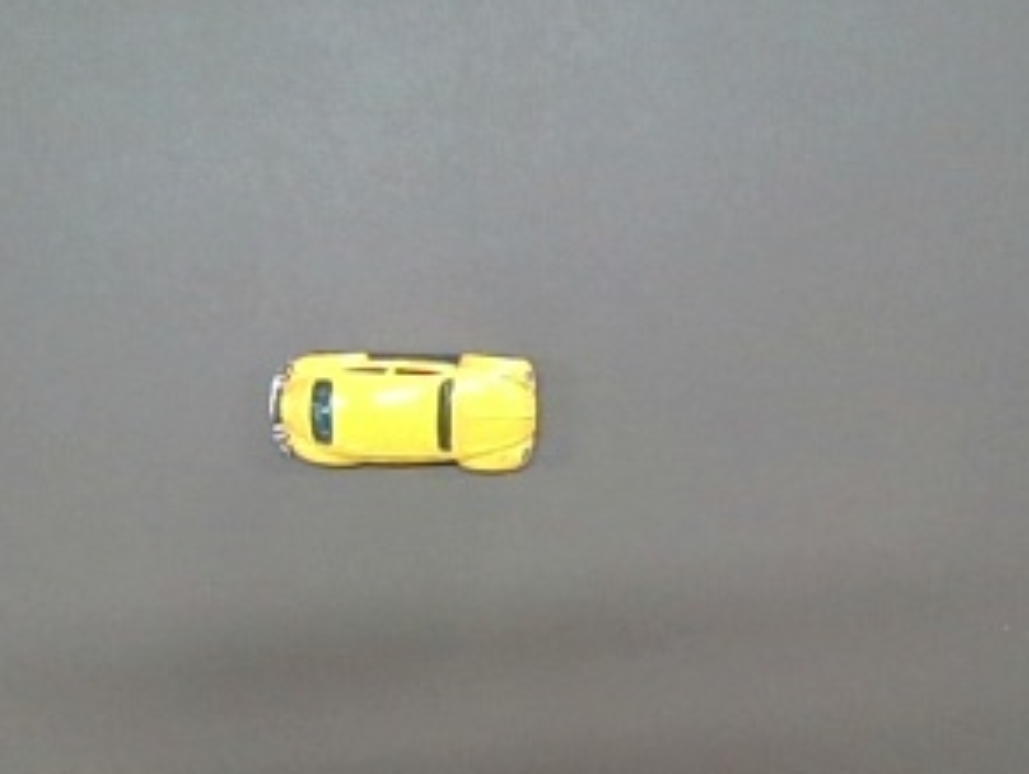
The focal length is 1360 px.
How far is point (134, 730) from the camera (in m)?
0.60
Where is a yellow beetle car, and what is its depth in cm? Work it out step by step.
Pixel: (341, 411)
Endpoints: (271, 413), (537, 413)
Apparent size = 537 − 271 = 266 px
Real size ≈ 10.9 cm
Depth = focal length × real size ÷ apparent size = 1360 × 10.9 ÷ 266 = 55.7 cm
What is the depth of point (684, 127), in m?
0.56
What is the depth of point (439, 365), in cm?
55.8
